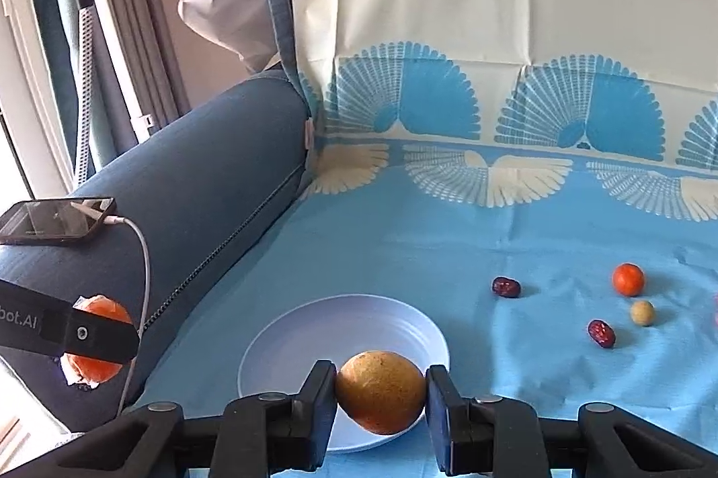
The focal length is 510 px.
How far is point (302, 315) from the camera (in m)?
0.516
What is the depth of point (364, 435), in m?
0.402
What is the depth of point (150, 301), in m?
0.497
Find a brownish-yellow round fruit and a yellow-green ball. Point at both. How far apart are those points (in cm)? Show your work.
Brownish-yellow round fruit: pixel (380, 388), depth ≈ 12.4 cm
Yellow-green ball: pixel (641, 312), depth ≈ 46.0 cm
Gap in the image plane ≈ 26.4 cm
Depth gap = 46.0 - 12.4 = 33.6 cm
Straight-line distance = √(gap in the image plane² + depth gap²) = √(26.4² + 33.6²) = 42.7 cm
